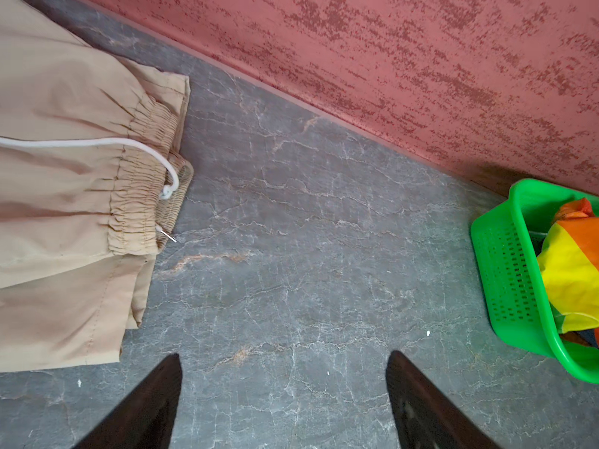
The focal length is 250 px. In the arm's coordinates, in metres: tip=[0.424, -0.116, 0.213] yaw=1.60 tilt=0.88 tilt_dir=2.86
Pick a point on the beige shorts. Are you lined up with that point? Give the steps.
Beige shorts: at (24, 195)
Spot straight below the gripper: (216, 340)
Error right in the image ≈ -0.179 m
Error up in the image ≈ 0.116 m
Image right, in the arm's axes = (cos(yaw), sin(yaw)) = (cos(1.60), sin(1.60)) = (-0.029, 1.000)
Image up, in the arm's axes = (-sin(yaw), cos(yaw)) = (-1.000, -0.029)
Move = error right × image right + error up × image up = -0.179 × (-0.029, 1.000) + 0.116 × (-1.000, -0.029) = (-0.111, -0.182) m
Goal = tip + move = (0.424, -0.116) + (-0.111, -0.182) = (0.313, -0.298) m
Distance to move = √((-0.111)² + (-0.182)²) = 0.213 m
Lined up (within 0.02 m)? 0.213 ≥ 0.02, so no
